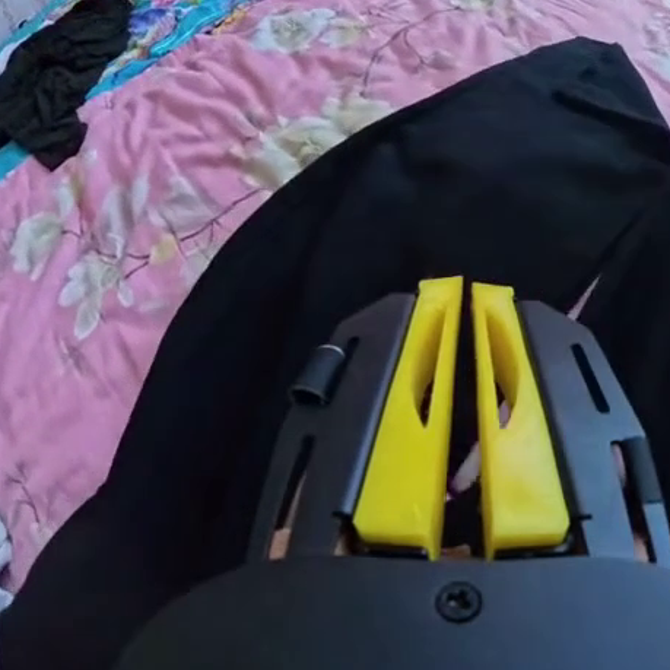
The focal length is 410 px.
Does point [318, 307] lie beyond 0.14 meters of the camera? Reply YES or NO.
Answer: YES
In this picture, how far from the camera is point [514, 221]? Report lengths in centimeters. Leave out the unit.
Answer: 32.0
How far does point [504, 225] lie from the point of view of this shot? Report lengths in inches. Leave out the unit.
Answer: 12.6
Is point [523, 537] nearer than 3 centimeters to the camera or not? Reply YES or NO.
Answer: NO
